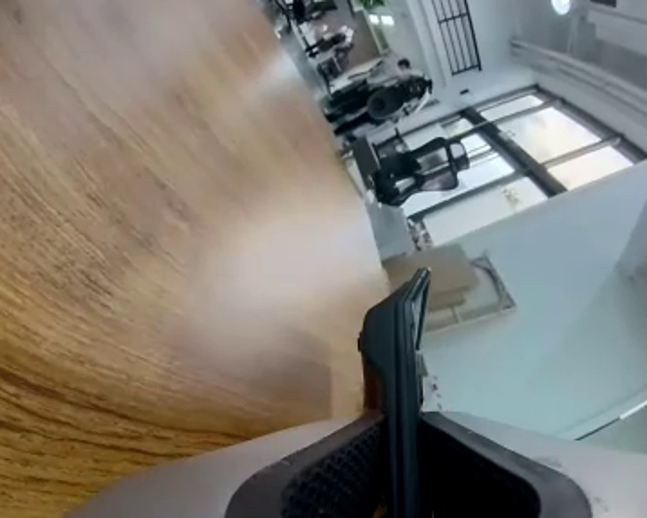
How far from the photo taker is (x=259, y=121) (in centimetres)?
32.9

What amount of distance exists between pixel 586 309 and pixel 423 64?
5876 mm

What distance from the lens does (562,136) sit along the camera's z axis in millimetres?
3260

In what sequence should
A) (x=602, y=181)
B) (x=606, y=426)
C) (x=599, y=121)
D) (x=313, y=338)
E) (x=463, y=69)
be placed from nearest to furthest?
(x=313, y=338) < (x=606, y=426) < (x=602, y=181) < (x=599, y=121) < (x=463, y=69)

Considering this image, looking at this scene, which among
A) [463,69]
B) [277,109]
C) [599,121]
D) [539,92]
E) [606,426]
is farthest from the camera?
[463,69]

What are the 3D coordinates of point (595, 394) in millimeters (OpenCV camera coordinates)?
(2165, 1126, 1371)

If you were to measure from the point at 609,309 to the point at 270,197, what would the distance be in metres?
2.98

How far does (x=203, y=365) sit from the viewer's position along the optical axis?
0.13 meters

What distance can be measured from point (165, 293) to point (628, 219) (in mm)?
3776

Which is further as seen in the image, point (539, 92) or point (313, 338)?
point (539, 92)

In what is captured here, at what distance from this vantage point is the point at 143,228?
0.438 ft

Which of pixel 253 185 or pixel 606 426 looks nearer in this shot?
pixel 253 185

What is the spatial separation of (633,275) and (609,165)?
2.23 metres

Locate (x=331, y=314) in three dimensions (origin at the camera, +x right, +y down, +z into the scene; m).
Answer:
(0.008, 0.060, 0.294)

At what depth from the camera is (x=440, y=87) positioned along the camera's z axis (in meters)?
5.28

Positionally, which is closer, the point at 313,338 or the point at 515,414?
the point at 313,338

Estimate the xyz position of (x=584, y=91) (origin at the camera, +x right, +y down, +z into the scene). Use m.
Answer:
(4.394, -3.224, 3.070)

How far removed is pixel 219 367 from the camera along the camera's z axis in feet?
0.46

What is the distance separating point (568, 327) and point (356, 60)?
6985mm

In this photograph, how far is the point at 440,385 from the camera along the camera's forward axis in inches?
84.53

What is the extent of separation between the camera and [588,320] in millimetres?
1690

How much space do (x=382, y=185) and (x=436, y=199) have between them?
2.15 m

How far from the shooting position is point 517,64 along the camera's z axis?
4.63 meters
